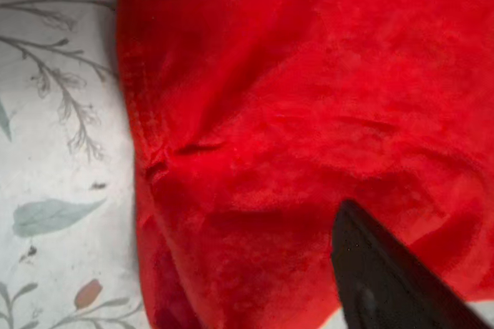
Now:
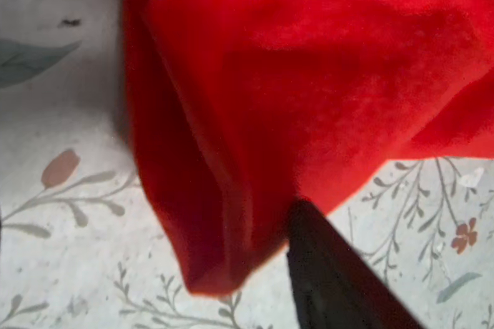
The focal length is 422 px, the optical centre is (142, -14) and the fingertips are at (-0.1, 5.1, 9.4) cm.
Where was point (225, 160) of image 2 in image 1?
[202, 303]
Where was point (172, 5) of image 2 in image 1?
[167, 180]
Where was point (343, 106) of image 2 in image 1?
[299, 260]
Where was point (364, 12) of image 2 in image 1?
[321, 178]
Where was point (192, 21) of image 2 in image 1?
[183, 190]
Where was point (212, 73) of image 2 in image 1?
[198, 230]
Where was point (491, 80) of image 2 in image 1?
[447, 232]
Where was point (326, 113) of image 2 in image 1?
[285, 266]
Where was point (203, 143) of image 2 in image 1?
[188, 287]
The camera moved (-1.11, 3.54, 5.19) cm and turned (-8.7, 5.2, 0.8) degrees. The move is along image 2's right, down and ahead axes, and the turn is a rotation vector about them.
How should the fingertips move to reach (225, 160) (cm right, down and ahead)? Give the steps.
Same point in image 1: (202, 303)
Lens distortion: small
Without the rotation = (202, 303) rotated by (8.7, -5.2, -0.8) degrees = (163, 210)
Disparity in x = 163 - 225 = -62 px
Pixels from centre = 163 - 142 = 21 px
Depth = (focal length * move right - pixels from centre * move ahead) / disparity = (422 * (-1.11) - 21 * 5.19) / (-62) = (-468.42 - 108.99) / (-62) = -577.41 / (-62) = 9.3 cm
Right of the camera: about 1.8 cm
Down from the camera: about 3.6 cm
From the fingertips = (right, down, depth) - fingertips = (1.8, 3.6, 9.3) - (-0.1, 5.1, 9.4) = (1.9, -1.5, -0.1) cm
Would closing now pinch that exact spot? maybe
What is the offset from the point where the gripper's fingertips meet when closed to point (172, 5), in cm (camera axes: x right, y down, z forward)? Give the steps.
Same point in image 1: (167, 180)
Lens distortion: small, but non-square pixels can throw off triangulation
Depth by eye: about 10.2 cm
Right of the camera = (x - centre x) * depth / focal length = (172 - 142) * 10.2 / 422 = 0.7 cm
Down from the camera = (y - centre y) * depth / focal length = (5 - (-14)) * 10.2 / 422 = 0.5 cm
From the fingertips = (right, down, depth) - fingertips = (0.7, 0.5, 10.2) - (-0.1, 5.1, 9.4) = (0.8, -4.6, 0.8) cm
Would closing now pinch that exact spot? no
